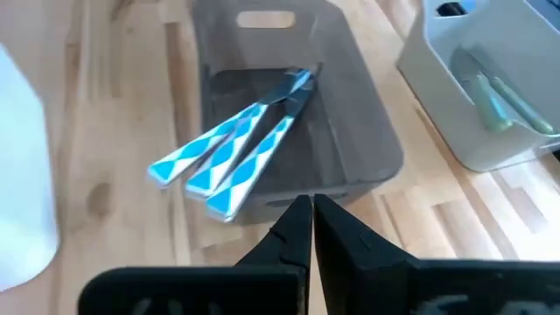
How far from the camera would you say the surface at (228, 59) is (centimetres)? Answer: Estimated at 31.4 cm.
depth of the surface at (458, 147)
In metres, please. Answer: That's 0.296 m.
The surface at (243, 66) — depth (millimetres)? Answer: About 325 mm from the camera.
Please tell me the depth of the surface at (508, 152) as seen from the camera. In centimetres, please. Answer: 26.0 cm, roughly.
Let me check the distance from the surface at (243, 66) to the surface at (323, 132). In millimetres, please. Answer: ~121 mm
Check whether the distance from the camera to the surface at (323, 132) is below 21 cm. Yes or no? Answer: no
